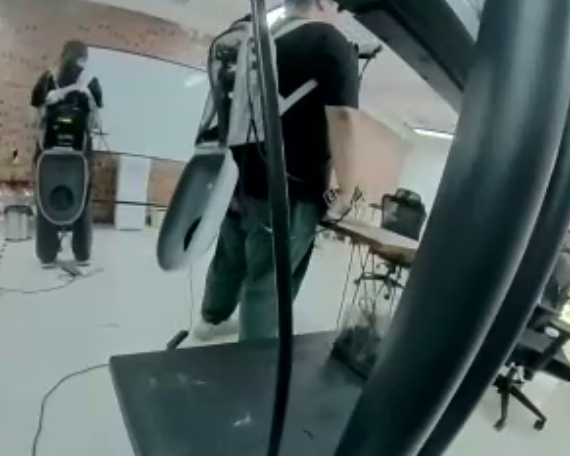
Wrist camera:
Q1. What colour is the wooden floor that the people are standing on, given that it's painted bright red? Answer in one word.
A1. White

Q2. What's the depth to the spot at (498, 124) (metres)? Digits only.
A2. 0.12

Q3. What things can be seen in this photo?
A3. Two people wearing backpack-like gear, office chairs, a table, a brick wall, a large pale board, cables and some dark tubes are in view.

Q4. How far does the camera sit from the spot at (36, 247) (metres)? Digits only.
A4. 1.84

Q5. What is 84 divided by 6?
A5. 84 divided by 6 is 14.

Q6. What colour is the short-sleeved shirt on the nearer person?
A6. The nearer person's short-sleeved shirt is black.

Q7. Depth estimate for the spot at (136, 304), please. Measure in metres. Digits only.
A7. 1.69

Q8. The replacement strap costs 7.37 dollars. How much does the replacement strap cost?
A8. The replacement strap costs 7.37 dollars.

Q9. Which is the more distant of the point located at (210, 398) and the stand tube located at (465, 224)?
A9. point located at (210, 398)

